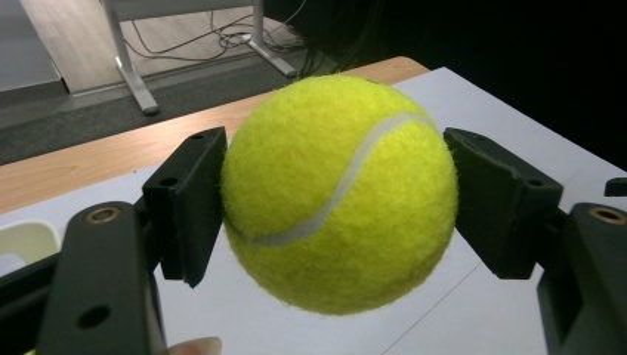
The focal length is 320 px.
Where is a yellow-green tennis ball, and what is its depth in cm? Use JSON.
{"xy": [340, 179], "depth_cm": 7.4}
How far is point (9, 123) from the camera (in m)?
1.350
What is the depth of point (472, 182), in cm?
9.4
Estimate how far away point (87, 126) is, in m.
1.401
